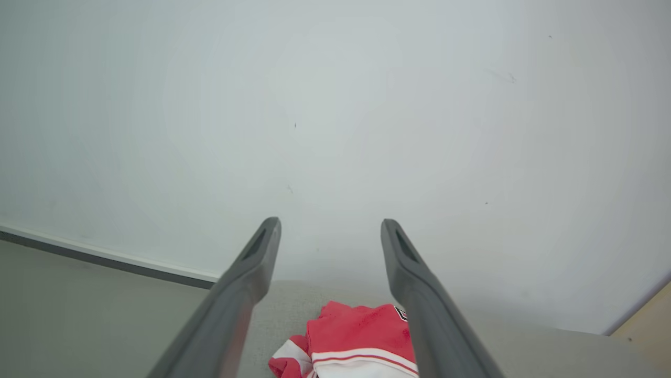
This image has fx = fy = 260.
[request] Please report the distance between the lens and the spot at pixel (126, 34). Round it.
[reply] Its depth is about 16in.
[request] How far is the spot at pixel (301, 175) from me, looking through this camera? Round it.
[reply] 20in, roughly.
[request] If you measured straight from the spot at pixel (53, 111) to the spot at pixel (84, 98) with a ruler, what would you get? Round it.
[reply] They're about 3in apart.
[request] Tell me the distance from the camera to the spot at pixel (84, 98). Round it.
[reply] Roughly 18in from the viewpoint.
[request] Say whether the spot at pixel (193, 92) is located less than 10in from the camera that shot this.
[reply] No.
